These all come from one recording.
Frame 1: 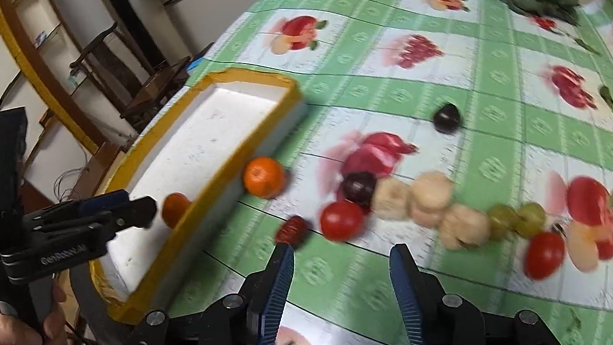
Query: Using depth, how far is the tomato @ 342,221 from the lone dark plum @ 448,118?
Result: Approximately 13.0 centimeters.
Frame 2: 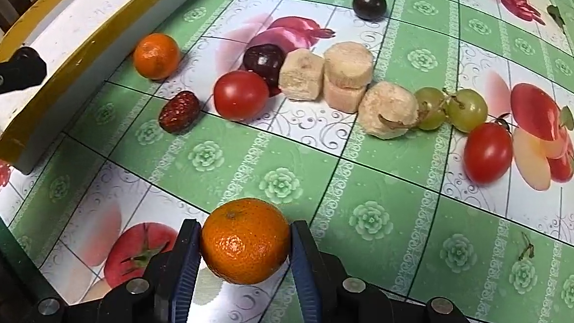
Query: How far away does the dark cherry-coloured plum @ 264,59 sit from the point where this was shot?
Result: Approximately 18.3 centimeters.
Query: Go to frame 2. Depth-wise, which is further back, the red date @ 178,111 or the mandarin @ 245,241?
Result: The red date.
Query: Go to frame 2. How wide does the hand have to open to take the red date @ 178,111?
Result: Approximately 2.9 centimeters.
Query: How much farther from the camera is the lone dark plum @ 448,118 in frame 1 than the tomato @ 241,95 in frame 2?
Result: 4.9 centimeters.
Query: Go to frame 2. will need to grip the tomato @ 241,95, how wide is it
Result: Approximately 3.3 centimeters.
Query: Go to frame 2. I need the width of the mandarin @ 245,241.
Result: Approximately 3.3 centimeters.
